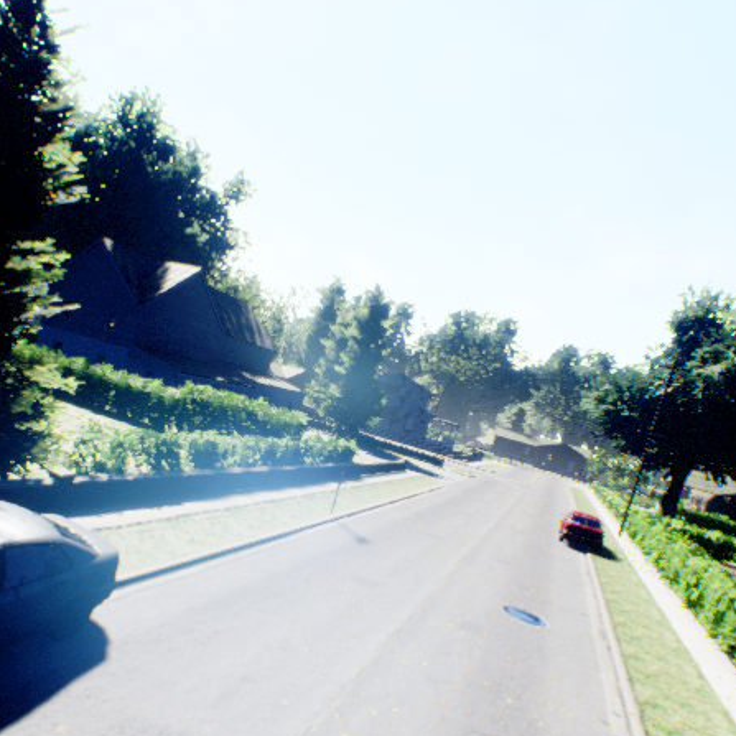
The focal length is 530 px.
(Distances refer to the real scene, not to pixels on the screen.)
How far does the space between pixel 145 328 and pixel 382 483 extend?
22.2m

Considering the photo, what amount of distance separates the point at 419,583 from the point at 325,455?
44.3 ft

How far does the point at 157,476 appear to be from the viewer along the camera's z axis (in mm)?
14200

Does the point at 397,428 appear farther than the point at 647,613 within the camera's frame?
Yes

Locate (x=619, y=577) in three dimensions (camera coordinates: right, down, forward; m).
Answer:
(10.34, 8.81, 22.24)

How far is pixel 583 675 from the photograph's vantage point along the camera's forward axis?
11.1 meters

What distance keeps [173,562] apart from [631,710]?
933 centimetres

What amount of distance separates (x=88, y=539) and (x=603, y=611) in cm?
1516

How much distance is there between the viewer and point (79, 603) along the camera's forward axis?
687 centimetres

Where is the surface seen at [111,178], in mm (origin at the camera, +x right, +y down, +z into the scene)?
(-25644, -18486, 52200)

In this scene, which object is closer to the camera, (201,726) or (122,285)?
(201,726)

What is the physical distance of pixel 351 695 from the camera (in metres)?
7.56

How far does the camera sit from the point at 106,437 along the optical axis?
46.3 feet

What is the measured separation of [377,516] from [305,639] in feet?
40.8

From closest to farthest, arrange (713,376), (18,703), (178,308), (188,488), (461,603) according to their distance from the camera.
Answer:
1. (18,703)
2. (461,603)
3. (188,488)
4. (178,308)
5. (713,376)

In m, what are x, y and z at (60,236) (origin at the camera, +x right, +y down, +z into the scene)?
(-28.64, -12.02, 47.68)

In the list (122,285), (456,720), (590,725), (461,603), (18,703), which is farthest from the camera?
(122,285)

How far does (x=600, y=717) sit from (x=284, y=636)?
234 inches

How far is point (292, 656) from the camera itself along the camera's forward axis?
8175 mm

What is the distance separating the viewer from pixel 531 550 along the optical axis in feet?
75.4

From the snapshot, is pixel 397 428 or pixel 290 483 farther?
pixel 397 428

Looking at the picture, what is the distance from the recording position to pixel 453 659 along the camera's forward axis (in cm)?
991

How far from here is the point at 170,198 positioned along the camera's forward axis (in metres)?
57.1
